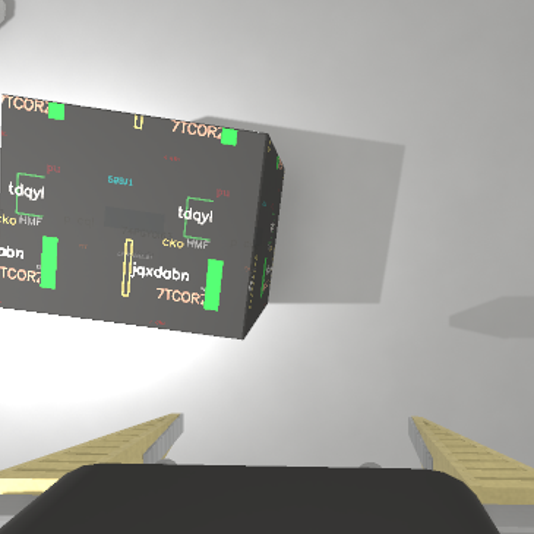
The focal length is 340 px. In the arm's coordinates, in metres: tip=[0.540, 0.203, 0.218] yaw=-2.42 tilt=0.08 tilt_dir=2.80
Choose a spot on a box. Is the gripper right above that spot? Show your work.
Box: at (135, 218)
Where the gripper would land: (306, 316)
Error right in the picture ≈ -0.071 m
Error up in the picture ≈ 0.064 m
Picture right, in the arm's axes = (cos(yaw), sin(yaw)) = (cos(-2.42), sin(-2.42)) = (-0.751, -0.661)
Picture up, in the arm's axes = (-sin(yaw), cos(yaw)) = (0.661, -0.751)
Move = error right * picture right + error up * picture up = -0.071 * (-0.751, -0.661) + 0.064 * (0.661, -0.751) = (0.096, -0.001) m
Goal = tip + move = (0.540, 0.203) + (0.096, -0.001) = (0.636, 0.202) m
Distance to move = sqrt(0.096^2 + (-0.001)^2) = 0.096 m
Lined up (within 0.02 m)? 0.096 >= 0.02, so no
